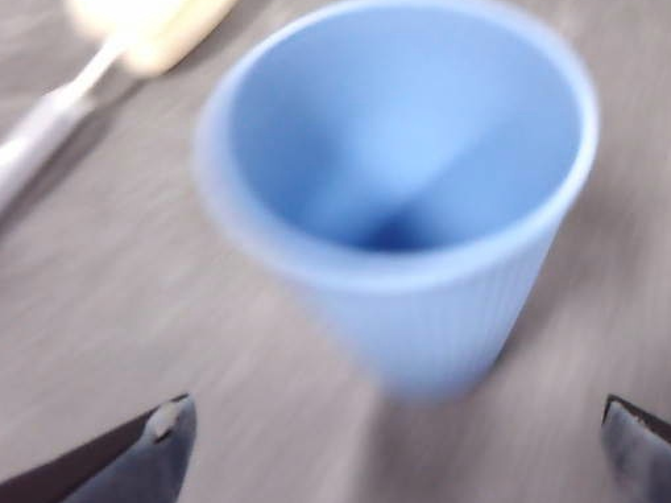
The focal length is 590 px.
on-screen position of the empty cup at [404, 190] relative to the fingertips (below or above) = above
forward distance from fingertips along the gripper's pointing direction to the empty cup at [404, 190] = 6 centimeters
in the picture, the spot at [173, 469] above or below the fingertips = below
